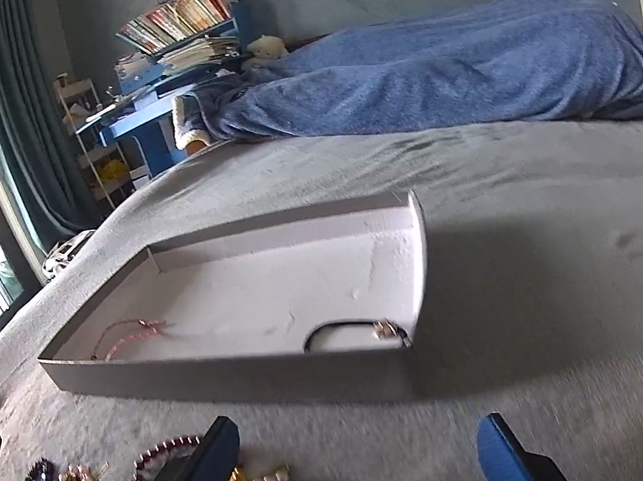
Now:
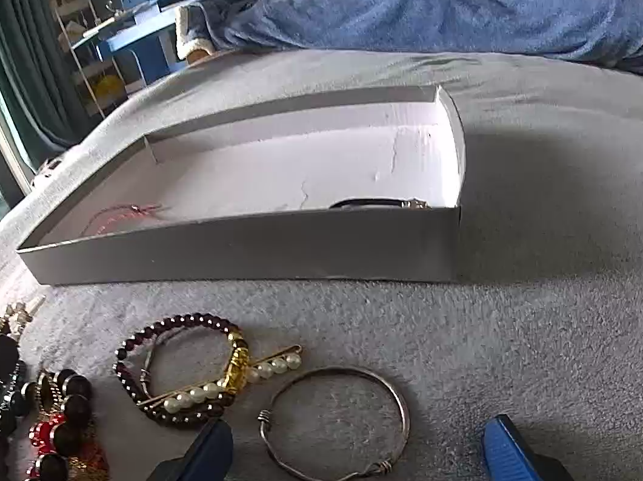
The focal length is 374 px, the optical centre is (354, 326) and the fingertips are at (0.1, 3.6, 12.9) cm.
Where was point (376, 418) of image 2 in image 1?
out of view
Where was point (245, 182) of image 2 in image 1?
[239, 300]
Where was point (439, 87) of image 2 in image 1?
[415, 185]
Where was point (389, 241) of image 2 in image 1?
[357, 373]
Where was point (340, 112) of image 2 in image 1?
[323, 223]
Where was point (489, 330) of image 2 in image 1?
[446, 443]
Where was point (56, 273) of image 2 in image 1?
[75, 384]
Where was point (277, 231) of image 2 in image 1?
[266, 368]
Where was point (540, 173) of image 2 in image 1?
[508, 269]
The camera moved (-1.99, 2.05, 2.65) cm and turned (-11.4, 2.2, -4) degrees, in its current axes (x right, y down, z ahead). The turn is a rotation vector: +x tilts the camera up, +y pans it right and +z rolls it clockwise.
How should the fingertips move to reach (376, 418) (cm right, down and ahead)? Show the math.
In image 1: out of view, so can't triangulate
Estimated depth ≈ 11.9 cm
Right of the camera = (x − centre x) × depth / focal length = (376 − 354) × 11.9 / 374 = 0.7 cm
Down from the camera = (y − centre y) × depth / focal length = (418 − 326) × 11.9 / 374 = 2.9 cm
Offset = (right, down, depth) − fingertips = (0.7, 2.9, 11.9) − (0.1, 3.6, 12.9) = (0.6, -0.7, -1.0) cm
If I closed now, would that point be between the fingertips? yes
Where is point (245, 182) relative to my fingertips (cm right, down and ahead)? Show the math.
In image 1: (239, 300)
Lens distortion: too large to triangulate
Estimated depth ≈ 24.4 cm
Right of the camera ≈ -7.8 cm
Down from the camera ≈ -10.3 cm
Offset = (right, down, depth) − fingertips = (-7.8, -10.3, 24.4) − (0.1, 3.6, 12.9) = (-7.9, -13.9, 11.5) cm
If I closed now, would that point be between the fingertips? no
